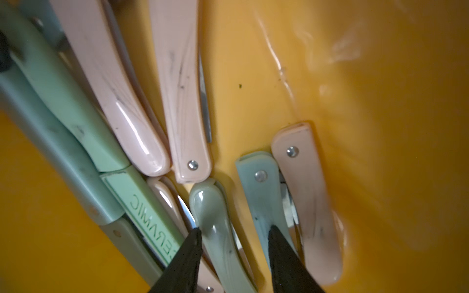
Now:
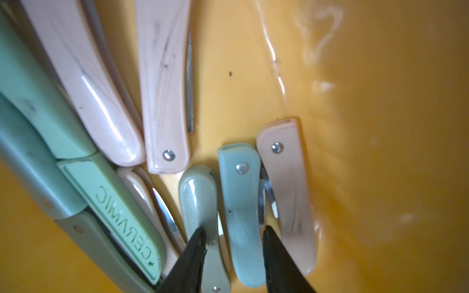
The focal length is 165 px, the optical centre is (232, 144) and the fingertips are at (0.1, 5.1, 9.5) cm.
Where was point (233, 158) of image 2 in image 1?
[252, 167]
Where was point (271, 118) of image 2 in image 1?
[283, 123]
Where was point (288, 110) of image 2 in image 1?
[298, 115]
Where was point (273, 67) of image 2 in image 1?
[279, 75]
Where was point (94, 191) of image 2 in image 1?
[129, 199]
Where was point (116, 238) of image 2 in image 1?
[148, 242]
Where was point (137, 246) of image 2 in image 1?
[166, 249]
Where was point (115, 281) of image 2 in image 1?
[148, 283]
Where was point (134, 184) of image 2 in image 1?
[162, 192]
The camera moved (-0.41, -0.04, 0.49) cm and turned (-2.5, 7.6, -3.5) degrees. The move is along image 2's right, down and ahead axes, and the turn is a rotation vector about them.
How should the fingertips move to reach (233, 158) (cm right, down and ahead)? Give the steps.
Same point in image 1: (252, 167)
Lens distortion: small
With the camera's turn undone = (252, 167) rotated by (2.5, -7.6, 3.5) degrees = (229, 160)
Parallax in x = 229 - 233 = -4 px, too small to triangulate
Estimated depth ~ 8.3 cm
Right of the camera = (x - centre x) * depth / focal length = (233 - 232) * 8.3 / 165 = 0.1 cm
Down from the camera = (y - centre y) * depth / focal length = (158 - 144) * 8.3 / 165 = 0.7 cm
From the fingertips = (right, down, depth) - fingertips = (0.1, 0.7, 8.3) - (0.1, 5.1, 9.5) = (0.0, -4.4, -1.2) cm
Between the fingers? no
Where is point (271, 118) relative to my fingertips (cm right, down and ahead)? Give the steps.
Same point in image 1: (283, 123)
Lens distortion: small
With the camera's turn undone = (283, 123) rotated by (2.5, -7.6, 3.5) degrees = (261, 119)
Parallax in x = 261 - 271 = -10 px
Pixels from centre = 261 - 232 = 29 px
Depth = (focal length * move right - pixels from centre * move ahead) / parallax = (165 * (-0.41) - 29 * 0.49) / (-10) = (-67.65 - 14.21) / (-10) = -81.86 / (-10) = 8.2 cm
Right of the camera = (x - centre x) * depth / focal length = (271 - 232) * 8.2 / 165 = 1.9 cm
Down from the camera = (y - centre y) * depth / focal length = (118 - 144) * 8.2 / 165 = -1.3 cm
From the fingertips = (right, down, depth) - fingertips = (1.9, -1.3, 8.2) - (0.1, 5.1, 9.5) = (1.8, -6.4, -1.3) cm
Between the fingers? no
